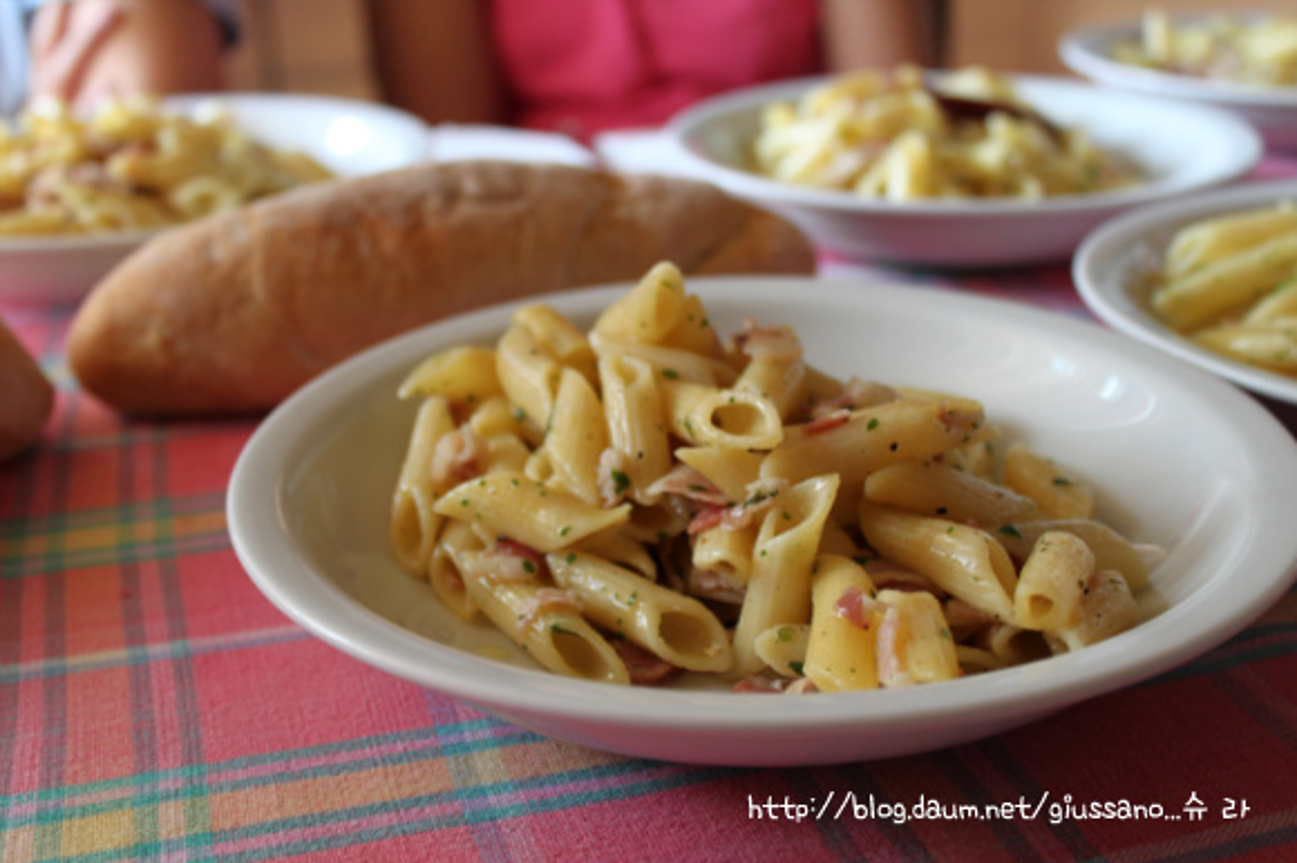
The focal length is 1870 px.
Q: Is point (850, 162) nearer the camera than the crusty bread at pixel (383, 269), or is it the reverse?
A: The crusty bread at pixel (383, 269)
Q: Does point (390, 399) lie beyond 10 inches of the camera? Answer yes or no.
A: Yes
Q: Which one is closer up, point (139, 200) or point (347, 441)?
A: Point (347, 441)
Q: Between point (139, 200) and point (347, 441), how far is it (inches)?
A: 10.2 inches
